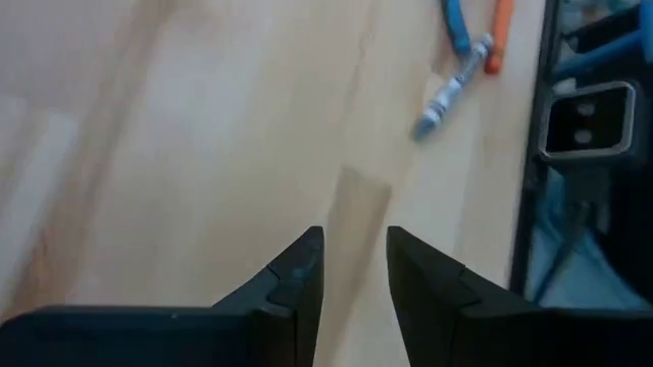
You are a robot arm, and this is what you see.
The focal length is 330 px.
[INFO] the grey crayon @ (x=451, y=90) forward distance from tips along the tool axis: 8.9 cm
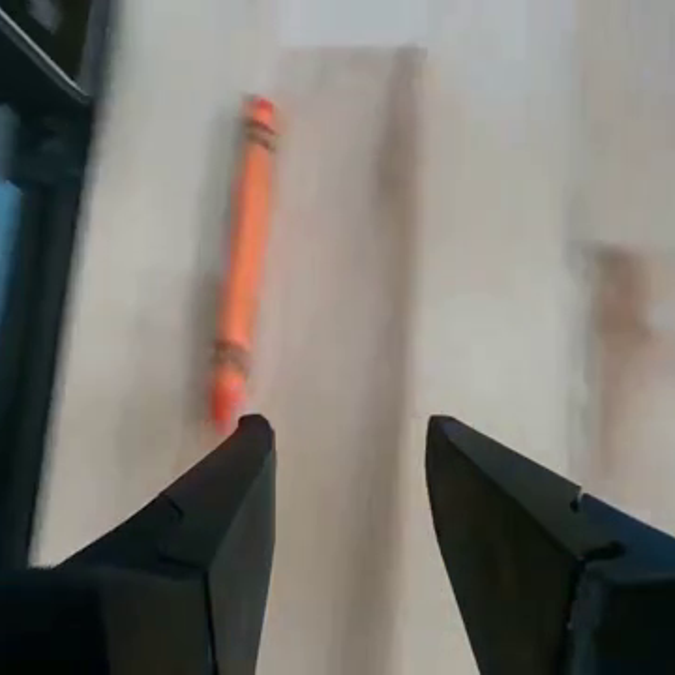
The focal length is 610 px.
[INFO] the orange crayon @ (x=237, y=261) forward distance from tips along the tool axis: 6.2 cm
